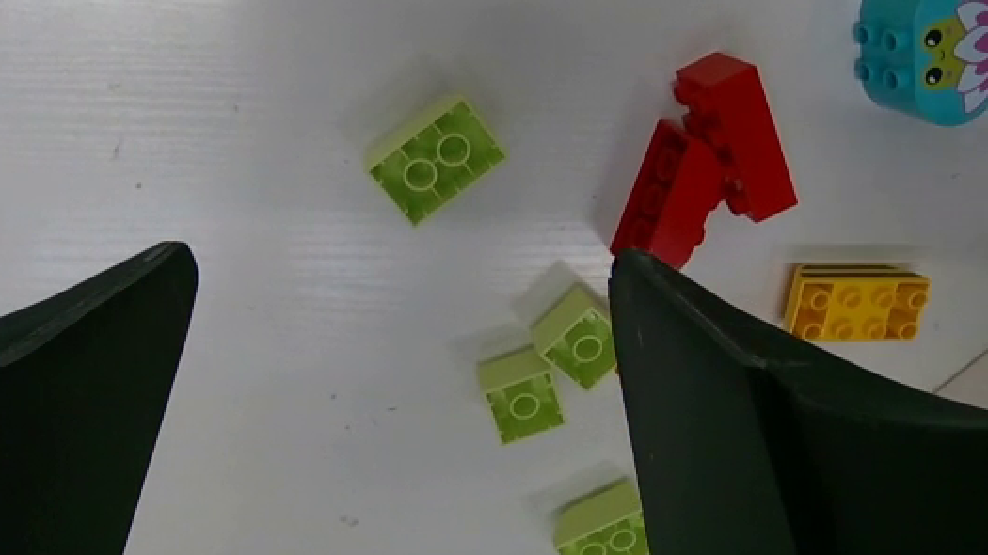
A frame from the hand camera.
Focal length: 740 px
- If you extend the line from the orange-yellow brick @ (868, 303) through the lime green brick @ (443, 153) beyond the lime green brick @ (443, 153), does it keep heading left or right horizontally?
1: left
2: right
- 1: left
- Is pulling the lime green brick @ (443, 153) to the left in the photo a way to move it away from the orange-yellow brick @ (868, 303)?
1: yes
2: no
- 1: yes
